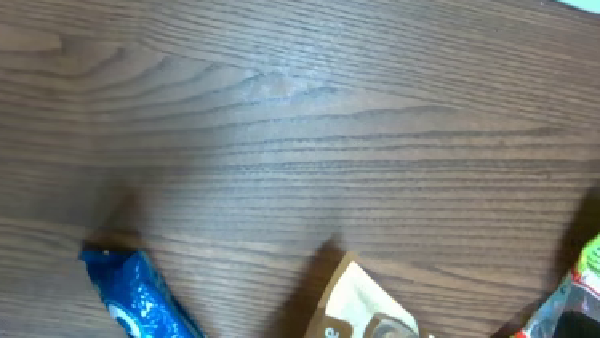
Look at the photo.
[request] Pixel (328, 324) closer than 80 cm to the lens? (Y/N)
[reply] Y.
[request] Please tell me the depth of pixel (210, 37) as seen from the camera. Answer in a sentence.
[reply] It's about 34.7 cm away.
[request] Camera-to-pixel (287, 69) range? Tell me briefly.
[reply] 36.2 cm, roughly.
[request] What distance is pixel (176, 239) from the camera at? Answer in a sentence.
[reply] The depth is 36.0 cm.
